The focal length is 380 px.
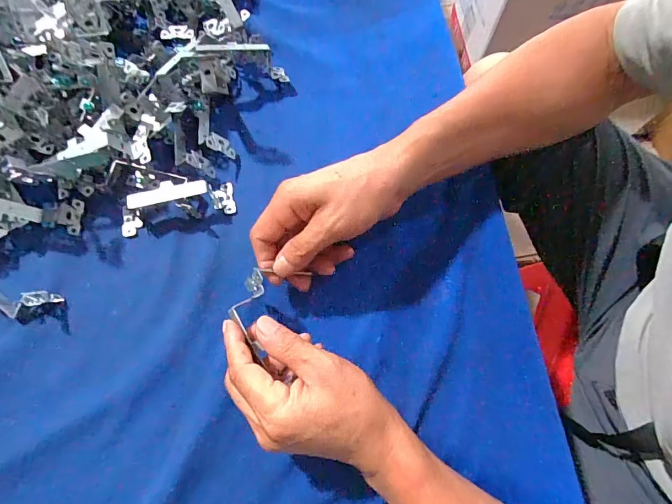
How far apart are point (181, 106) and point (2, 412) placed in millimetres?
297

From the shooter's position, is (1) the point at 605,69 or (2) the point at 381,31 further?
(2) the point at 381,31

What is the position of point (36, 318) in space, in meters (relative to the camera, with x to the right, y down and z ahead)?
(-0.261, 0.058, 0.335)

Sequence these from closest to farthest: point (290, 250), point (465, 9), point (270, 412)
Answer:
point (270, 412) < point (290, 250) < point (465, 9)

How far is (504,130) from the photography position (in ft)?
1.075

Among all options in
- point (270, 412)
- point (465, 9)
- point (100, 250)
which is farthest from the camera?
point (465, 9)

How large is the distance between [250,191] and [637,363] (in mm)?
409

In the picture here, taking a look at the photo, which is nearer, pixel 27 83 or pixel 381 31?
pixel 27 83

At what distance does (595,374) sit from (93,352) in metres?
0.499

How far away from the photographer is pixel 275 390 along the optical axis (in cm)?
25.3

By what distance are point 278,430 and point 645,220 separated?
40.8 centimetres

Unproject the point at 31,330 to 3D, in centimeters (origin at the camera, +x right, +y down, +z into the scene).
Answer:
(-26.4, 6.8, 33.3)

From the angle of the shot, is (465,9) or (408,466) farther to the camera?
(465,9)

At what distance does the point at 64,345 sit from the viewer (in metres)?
0.329

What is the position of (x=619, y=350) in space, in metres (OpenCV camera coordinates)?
(0.291, 0.101, 0.395)

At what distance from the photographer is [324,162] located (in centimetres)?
39.5

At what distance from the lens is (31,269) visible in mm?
349

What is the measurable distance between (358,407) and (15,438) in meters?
0.281

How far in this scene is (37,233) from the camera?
358mm

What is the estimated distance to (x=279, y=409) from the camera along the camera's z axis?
24.5 centimetres

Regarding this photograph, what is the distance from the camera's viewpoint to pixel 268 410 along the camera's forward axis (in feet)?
0.804

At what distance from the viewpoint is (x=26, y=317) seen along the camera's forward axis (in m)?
0.336

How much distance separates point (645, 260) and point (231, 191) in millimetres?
403
